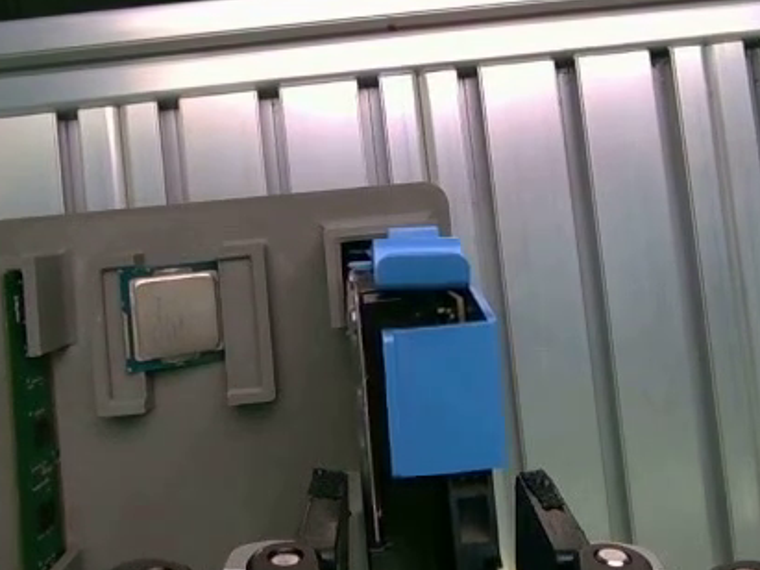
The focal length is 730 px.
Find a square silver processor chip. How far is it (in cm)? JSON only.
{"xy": [174, 304], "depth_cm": 26.7}
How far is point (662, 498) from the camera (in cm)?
28.7
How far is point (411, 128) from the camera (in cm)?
29.0
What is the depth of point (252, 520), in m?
0.274
